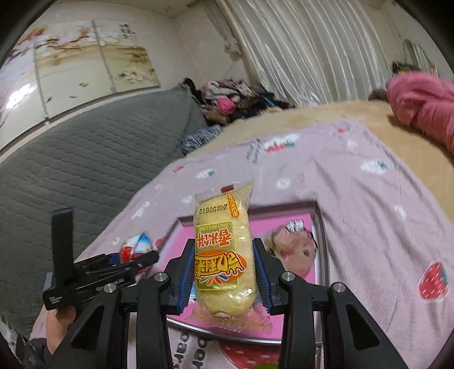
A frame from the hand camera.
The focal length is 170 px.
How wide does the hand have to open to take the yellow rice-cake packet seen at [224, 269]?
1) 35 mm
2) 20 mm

1

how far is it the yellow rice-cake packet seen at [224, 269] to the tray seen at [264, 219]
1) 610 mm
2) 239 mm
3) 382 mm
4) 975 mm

2

